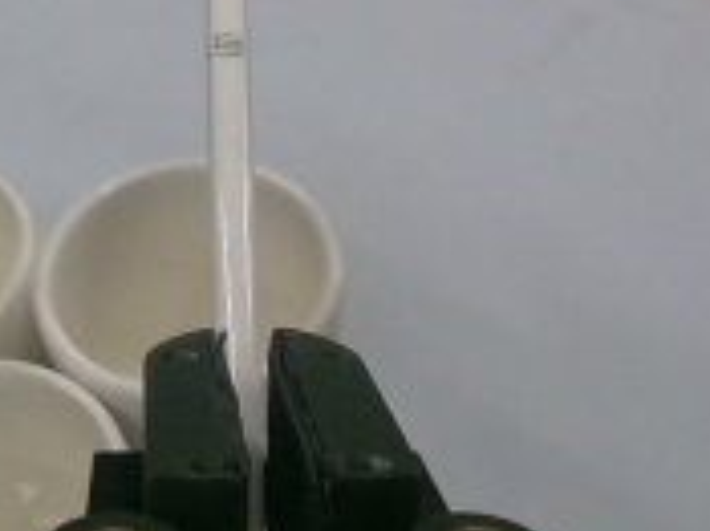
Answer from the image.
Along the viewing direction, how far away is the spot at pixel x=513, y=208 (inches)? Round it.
In camera coordinates, the spot at pixel x=513, y=208 has a depth of 11 in.

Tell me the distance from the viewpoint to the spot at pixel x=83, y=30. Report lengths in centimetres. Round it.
The distance from the camera to the spot at pixel x=83, y=30 is 34 cm.

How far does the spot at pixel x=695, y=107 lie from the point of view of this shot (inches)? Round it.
The spot at pixel x=695, y=107 is at a depth of 12 in.

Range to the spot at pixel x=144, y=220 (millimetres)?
The spot at pixel x=144, y=220 appears at a camera distance of 197 mm.

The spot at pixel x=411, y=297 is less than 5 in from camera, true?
no

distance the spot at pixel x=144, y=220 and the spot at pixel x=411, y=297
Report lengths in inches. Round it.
From the spot at pixel x=144, y=220 to the spot at pixel x=411, y=297 it is 4 in.

